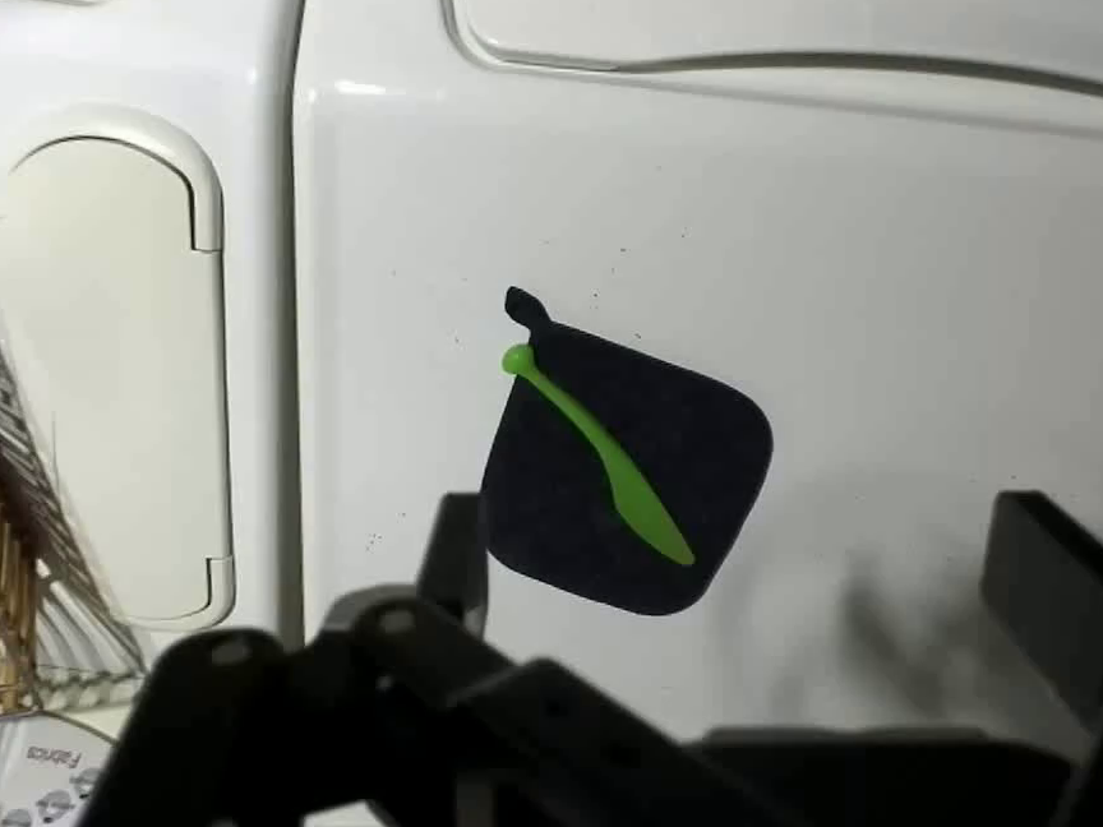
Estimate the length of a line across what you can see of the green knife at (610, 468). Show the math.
Physical size ≈ 17.8 cm
Endpoints: (514, 346), (686, 565)
Size in the image = √((686 - 514)² + (565 - 346)²) = 278 px
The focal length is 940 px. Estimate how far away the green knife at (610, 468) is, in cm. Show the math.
Depth = focal length × physical size / size in the image = 940 × 17.8 / 278 = 60.2 cm
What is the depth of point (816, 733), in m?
0.653
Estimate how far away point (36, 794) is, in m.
0.606
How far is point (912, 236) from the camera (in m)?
0.514
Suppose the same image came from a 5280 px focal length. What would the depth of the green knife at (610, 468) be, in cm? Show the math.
Depth = focal length × physical size / size in the image = 5280 × 17.8 / 278 = 338.1 cm
